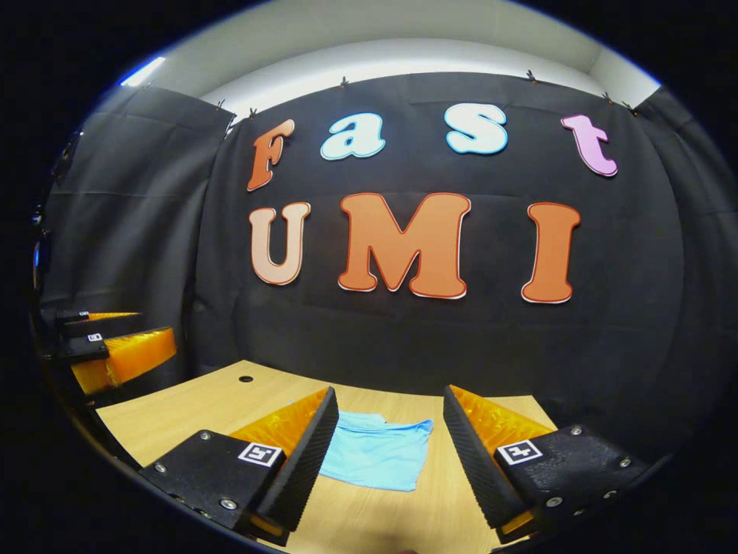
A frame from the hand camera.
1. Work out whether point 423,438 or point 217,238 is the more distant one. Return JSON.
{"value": "point 217,238"}
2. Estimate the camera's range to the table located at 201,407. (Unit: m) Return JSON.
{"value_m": 0.378}
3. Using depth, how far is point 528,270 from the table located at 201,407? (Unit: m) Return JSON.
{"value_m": 0.780}
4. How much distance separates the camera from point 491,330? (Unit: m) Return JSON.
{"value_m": 0.447}
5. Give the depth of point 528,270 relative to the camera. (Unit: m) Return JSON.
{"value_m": 0.419}
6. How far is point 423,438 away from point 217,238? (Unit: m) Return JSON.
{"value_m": 0.859}
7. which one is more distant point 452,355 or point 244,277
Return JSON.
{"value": "point 244,277"}
